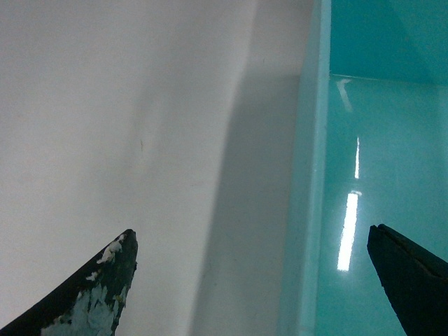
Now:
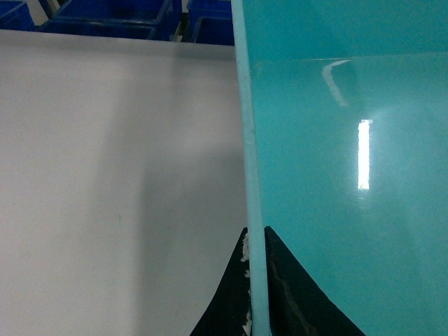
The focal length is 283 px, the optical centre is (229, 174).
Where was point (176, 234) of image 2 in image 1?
[205, 163]
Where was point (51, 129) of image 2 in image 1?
[61, 23]
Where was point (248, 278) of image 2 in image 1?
on the gripper
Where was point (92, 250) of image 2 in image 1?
[97, 171]
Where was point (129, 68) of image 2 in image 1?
out of view
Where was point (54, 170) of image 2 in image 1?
[60, 71]
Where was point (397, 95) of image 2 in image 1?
out of view
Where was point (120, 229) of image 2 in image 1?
[134, 149]
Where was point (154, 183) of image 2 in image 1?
[181, 96]
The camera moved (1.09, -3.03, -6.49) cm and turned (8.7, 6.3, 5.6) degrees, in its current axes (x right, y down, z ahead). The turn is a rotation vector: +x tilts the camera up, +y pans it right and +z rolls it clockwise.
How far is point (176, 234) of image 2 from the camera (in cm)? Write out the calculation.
Match in image 1: (205, 163)
Lens distortion: small
With the camera's turn undone = (205, 163) rotated by (-8.7, -6.3, -5.6) degrees = (174, 210)
Shift in y = 210 - 234 = -24 px
Pixels from centre = 210 - 174 = 36 px
Depth = (focal length * move down - pixels from centre * move ahead) / shift = (283 * (-3.03) - 36 * (-6.49)) / (-24) = (-857.49 - (-233.64)) / (-24) = -623.85 / (-24) = 26.0 cm
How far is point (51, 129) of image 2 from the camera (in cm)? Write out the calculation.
Match in image 1: (61, 23)
Lens distortion: small
With the camera's turn undone = (61, 23) rotated by (-8.7, -6.3, -5.6) degrees = (16, 84)
Shift in y = 84 - 129 = -45 px
Pixels from centre = 84 - 174 = -90 px
Depth = (focal length * move down - pixels from centre * move ahead) / shift = (283 * (-3.03) - (-90) * (-6.49)) / (-45) = (-857.49 - 584.1) / (-45) = -1441.59 / (-45) = 32.0 cm
